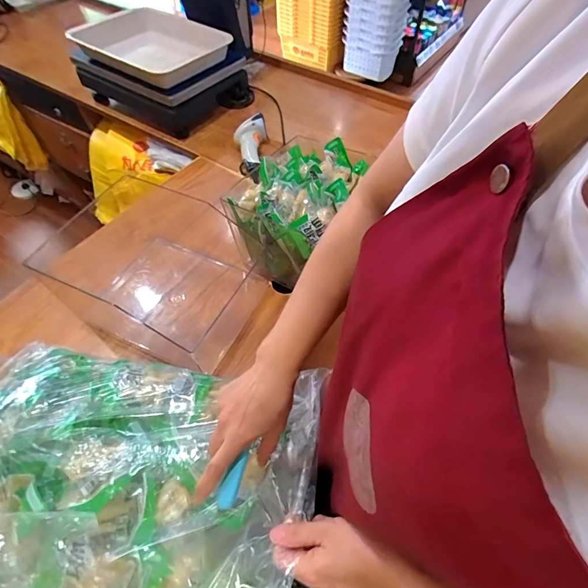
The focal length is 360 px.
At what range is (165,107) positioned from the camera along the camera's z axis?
87.5cm

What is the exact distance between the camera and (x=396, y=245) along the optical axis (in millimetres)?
210

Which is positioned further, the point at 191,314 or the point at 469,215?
the point at 191,314

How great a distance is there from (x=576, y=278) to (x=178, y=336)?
57.0cm

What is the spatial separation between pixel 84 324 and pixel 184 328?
0.174m

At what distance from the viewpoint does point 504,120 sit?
0.568 feet

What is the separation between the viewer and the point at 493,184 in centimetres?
16.2

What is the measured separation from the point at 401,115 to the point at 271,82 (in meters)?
0.397

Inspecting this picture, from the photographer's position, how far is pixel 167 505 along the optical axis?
0.405m

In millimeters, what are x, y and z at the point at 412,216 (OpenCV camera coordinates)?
(67, -43, 204)

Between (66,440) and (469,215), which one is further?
(66,440)

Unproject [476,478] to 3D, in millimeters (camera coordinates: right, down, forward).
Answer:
(61, 62, 115)

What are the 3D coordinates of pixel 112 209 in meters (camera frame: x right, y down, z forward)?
(-0.561, -0.260, 1.166)

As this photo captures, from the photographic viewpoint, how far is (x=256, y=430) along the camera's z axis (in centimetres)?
35.1

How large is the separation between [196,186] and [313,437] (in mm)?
632

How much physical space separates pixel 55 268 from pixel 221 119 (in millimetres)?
555

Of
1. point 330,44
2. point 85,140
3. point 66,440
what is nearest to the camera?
point 66,440

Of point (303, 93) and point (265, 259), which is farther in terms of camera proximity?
point (303, 93)

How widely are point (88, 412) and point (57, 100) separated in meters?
1.063

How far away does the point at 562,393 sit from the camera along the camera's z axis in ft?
0.401

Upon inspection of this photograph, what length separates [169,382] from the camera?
0.478 meters

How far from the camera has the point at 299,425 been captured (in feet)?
1.411

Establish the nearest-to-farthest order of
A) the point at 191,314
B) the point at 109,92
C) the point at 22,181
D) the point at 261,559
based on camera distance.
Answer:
the point at 261,559 → the point at 191,314 → the point at 109,92 → the point at 22,181
